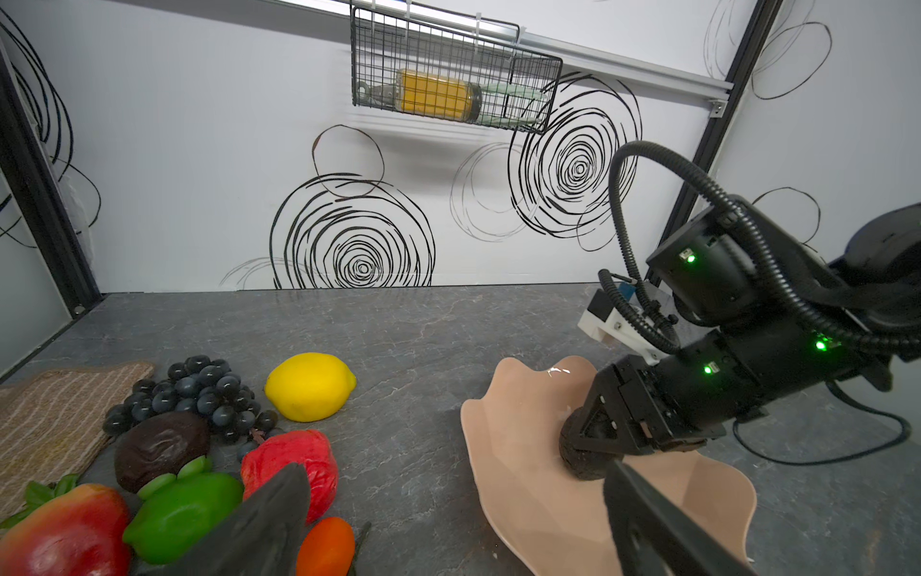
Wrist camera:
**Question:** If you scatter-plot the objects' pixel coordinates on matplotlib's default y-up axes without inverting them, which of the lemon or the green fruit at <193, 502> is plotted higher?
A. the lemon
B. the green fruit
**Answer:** B

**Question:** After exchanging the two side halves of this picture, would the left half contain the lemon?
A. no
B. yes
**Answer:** A

